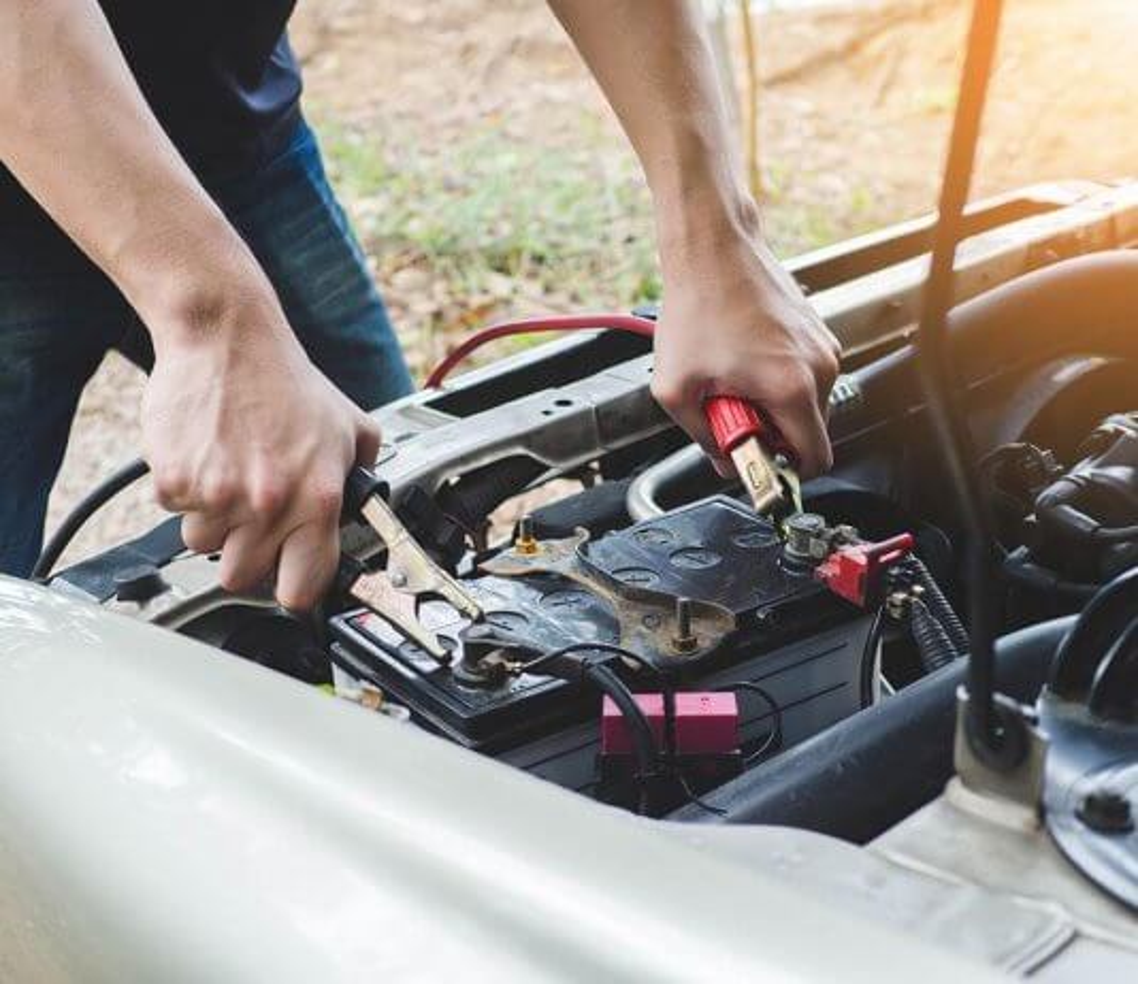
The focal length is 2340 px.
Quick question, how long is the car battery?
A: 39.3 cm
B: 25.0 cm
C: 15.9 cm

B

